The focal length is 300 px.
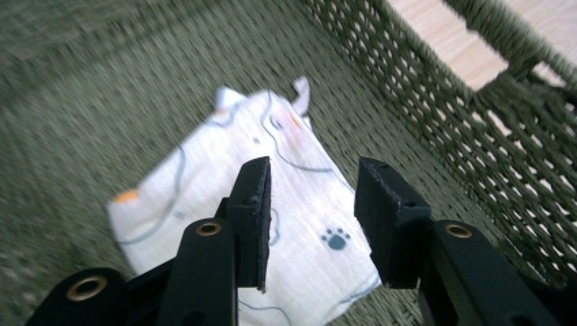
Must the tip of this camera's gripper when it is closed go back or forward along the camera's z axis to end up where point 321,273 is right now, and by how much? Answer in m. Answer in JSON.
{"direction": "forward", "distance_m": 0.075}

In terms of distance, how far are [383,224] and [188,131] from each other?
7.20 inches

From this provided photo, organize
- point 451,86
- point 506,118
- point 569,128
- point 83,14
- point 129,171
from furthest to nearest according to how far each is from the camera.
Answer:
1. point 83,14
2. point 129,171
3. point 451,86
4. point 506,118
5. point 569,128

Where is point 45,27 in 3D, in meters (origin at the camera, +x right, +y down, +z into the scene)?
(-0.191, -0.107, 0.231)

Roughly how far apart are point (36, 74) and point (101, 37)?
0.057m

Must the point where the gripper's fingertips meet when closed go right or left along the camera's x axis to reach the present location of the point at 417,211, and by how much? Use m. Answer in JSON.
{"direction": "right", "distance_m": 0.022}

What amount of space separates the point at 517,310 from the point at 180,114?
0.750ft

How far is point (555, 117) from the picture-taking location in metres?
0.141

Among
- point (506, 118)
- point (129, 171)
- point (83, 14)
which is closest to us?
point (506, 118)

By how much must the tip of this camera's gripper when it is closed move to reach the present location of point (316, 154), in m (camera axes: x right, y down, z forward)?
(0.010, -0.014, 0.092)

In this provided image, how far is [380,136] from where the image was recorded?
0.236m

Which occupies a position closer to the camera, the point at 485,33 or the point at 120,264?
the point at 485,33

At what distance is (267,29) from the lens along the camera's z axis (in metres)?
0.259

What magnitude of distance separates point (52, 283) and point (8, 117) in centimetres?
12.9

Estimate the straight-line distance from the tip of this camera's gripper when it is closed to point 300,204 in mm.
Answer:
90

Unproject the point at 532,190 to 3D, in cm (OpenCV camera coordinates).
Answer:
(14.9, 1.7, 17.8)

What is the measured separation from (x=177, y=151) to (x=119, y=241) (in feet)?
0.232

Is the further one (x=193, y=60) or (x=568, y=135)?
(x=193, y=60)

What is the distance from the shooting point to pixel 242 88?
24.1cm

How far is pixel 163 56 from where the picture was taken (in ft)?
0.802

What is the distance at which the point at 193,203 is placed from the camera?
19.1cm

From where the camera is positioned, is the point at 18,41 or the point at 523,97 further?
the point at 18,41

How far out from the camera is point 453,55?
0.271 m

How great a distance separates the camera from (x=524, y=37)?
0.433 feet

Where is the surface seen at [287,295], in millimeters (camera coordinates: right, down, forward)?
(-1, 84, 186)

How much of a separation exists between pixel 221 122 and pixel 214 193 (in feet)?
0.162

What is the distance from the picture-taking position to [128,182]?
0.212 m
